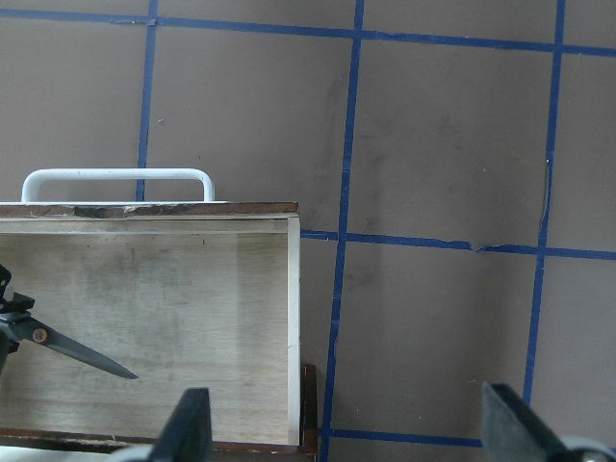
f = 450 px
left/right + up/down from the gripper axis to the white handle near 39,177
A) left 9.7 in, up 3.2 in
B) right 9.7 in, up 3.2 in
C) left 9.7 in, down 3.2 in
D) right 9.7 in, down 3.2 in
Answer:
A) left 9.7 in, up 3.2 in
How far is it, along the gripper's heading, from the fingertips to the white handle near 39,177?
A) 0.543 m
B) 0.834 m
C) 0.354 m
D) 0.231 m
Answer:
D) 0.231 m
